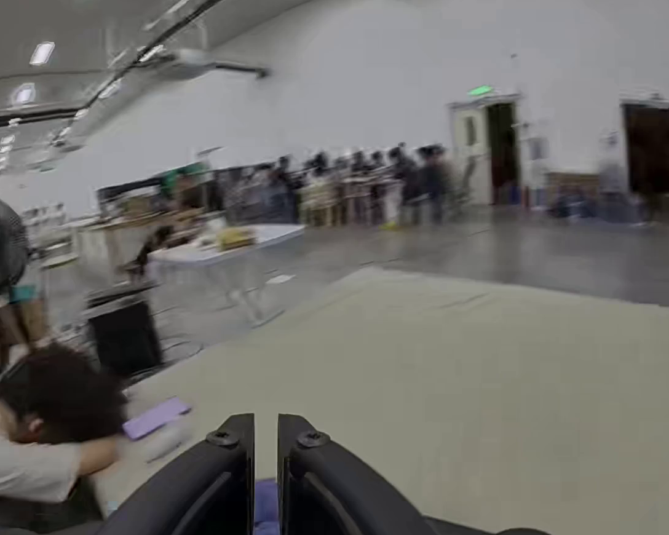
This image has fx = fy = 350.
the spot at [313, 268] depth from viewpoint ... 11.3 feet
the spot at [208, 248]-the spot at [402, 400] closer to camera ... The spot at [402, 400]
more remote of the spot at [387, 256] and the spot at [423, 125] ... The spot at [423, 125]
